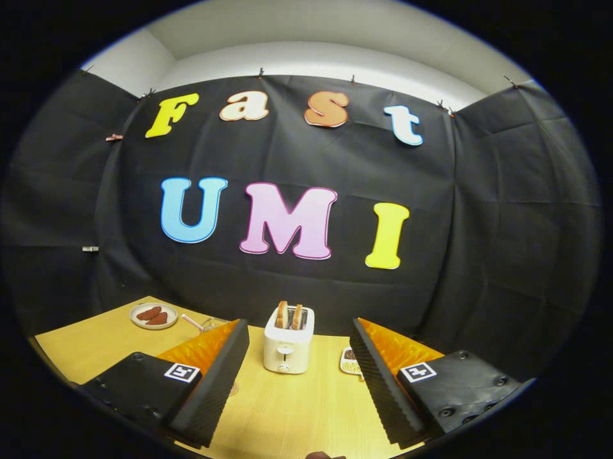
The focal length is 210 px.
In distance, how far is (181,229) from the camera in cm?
77.5

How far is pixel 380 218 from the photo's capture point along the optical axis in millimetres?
793

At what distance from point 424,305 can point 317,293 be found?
1.709 ft

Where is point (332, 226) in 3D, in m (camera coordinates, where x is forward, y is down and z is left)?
(0.785, -0.013, -0.098)

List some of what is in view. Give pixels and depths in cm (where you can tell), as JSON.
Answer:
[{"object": "small plate", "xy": [154, 315], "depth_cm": 57.4}, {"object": "clear glass cup", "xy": [212, 324]}, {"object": "wooden table", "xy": [297, 408]}, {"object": "white toaster", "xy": [288, 347], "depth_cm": 41.1}]

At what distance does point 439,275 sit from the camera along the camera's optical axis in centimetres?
80.9

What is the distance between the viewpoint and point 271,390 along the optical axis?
0.342 meters

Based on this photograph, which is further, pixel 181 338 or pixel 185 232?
pixel 185 232

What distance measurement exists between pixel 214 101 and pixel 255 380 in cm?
128.7

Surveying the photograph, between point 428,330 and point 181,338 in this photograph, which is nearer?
point 181,338

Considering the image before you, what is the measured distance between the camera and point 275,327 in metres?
0.476

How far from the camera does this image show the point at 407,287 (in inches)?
31.15

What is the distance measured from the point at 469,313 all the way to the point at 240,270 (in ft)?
3.319

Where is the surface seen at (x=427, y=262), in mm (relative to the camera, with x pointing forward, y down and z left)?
(798, 162, -532)

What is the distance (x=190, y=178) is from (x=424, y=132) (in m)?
1.117

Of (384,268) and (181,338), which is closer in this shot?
(181,338)

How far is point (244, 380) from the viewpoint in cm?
36.3

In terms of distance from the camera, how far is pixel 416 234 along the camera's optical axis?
798mm
